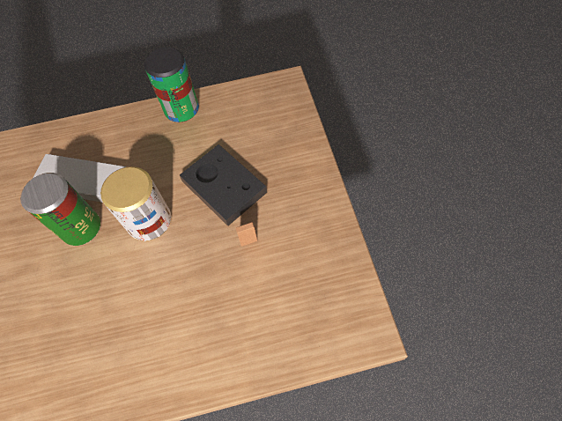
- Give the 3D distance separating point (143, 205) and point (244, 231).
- 14.8 centimetres
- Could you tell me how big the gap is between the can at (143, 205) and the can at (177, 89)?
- 16.2 centimetres
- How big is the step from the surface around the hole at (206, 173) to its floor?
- 1.2 centimetres
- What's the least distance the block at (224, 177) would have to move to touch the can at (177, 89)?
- 9.2 centimetres
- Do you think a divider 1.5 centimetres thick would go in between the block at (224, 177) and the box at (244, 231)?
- yes
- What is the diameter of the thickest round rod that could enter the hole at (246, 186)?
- 1.4 centimetres
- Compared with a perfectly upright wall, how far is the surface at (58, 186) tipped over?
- 89 degrees
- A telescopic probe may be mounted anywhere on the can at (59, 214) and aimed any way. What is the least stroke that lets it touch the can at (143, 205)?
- 4.1 centimetres
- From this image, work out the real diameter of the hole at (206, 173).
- 3.7 centimetres
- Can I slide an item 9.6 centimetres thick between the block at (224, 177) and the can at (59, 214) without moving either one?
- yes
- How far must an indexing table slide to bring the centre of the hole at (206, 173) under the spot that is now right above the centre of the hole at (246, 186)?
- 7.1 centimetres
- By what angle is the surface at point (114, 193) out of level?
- 0 degrees
